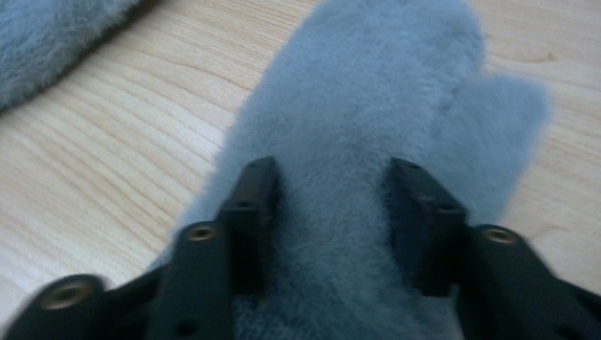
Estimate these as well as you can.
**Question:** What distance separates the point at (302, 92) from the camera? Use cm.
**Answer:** 12.5cm.

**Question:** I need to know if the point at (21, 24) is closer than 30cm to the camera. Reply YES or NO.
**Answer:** YES.

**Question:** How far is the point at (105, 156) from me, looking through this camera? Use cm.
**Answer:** 13.4cm.

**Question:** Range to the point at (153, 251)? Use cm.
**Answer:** 11.4cm.

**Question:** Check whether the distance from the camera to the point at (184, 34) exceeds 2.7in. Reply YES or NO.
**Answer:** YES.

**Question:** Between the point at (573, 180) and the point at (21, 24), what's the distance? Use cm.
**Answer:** 24.7cm.

